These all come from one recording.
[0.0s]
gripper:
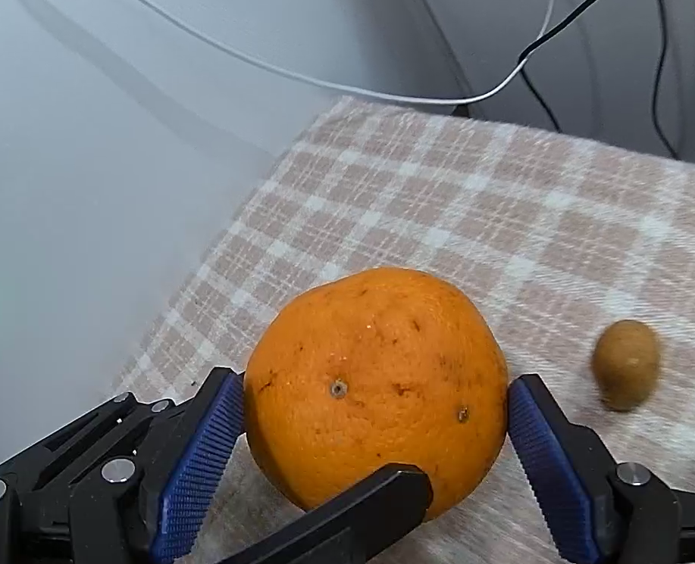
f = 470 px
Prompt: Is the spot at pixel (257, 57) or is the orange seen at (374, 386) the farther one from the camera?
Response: spot at pixel (257, 57)

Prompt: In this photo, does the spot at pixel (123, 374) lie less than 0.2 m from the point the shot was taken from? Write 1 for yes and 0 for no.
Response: 0

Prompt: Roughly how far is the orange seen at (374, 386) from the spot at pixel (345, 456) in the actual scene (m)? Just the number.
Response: 0.017

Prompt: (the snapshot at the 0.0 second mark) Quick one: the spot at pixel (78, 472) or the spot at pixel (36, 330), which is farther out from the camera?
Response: spot at pixel (36, 330)

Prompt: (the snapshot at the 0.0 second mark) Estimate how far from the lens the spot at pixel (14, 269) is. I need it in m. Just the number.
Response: 0.246

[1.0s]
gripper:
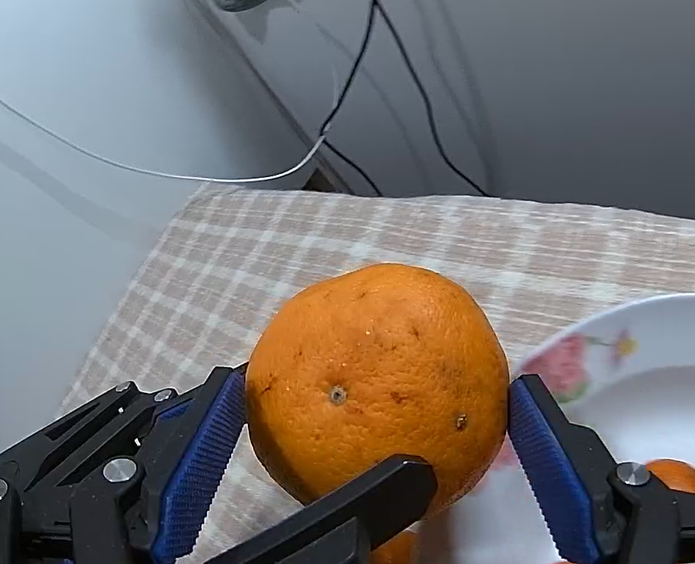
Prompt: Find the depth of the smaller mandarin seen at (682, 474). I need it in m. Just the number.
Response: 0.106

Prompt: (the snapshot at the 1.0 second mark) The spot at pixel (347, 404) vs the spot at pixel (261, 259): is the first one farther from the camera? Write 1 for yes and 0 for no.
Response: 0

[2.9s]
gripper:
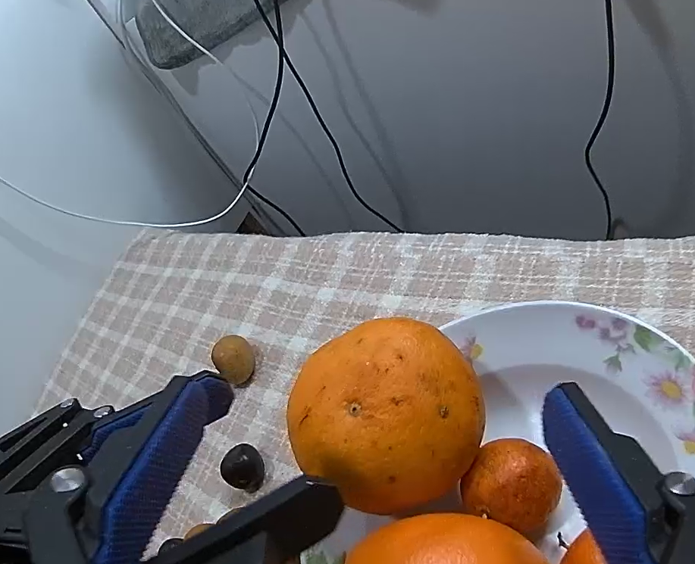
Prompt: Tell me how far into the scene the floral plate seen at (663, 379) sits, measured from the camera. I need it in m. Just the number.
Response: 0.149

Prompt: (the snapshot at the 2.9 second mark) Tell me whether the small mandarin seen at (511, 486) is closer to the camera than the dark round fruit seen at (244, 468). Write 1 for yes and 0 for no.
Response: 1

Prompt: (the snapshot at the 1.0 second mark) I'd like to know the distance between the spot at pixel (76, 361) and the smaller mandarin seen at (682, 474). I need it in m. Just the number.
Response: 0.483

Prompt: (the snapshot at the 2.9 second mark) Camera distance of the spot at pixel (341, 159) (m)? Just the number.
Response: 0.502

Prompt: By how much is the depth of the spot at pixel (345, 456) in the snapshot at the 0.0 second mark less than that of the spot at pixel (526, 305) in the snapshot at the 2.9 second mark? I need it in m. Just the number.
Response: 0.093

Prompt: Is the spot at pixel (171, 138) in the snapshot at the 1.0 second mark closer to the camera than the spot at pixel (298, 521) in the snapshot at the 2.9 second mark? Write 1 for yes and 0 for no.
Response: 0

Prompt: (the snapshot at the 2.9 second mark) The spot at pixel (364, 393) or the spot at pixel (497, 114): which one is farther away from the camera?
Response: spot at pixel (497, 114)

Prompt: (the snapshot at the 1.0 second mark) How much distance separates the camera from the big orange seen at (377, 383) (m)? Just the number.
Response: 0.101

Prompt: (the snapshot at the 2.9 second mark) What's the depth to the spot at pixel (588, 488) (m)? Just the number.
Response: 0.082

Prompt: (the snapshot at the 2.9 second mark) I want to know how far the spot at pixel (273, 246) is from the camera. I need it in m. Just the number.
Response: 0.354

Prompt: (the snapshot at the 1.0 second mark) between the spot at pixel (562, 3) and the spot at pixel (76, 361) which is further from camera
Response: spot at pixel (76, 361)

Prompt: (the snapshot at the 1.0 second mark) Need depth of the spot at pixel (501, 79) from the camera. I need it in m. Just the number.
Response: 0.354

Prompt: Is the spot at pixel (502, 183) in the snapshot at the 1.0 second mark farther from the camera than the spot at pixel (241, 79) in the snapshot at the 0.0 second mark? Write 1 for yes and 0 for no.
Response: 1

